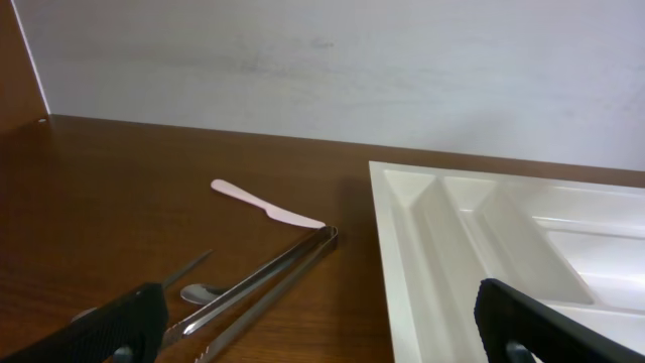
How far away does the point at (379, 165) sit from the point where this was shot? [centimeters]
44.9 cm
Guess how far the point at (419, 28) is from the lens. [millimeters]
532 mm
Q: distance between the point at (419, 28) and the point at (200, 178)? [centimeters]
42.0 cm
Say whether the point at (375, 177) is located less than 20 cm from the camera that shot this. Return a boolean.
False
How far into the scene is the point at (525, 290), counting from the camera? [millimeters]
327 mm
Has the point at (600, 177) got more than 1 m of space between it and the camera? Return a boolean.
False
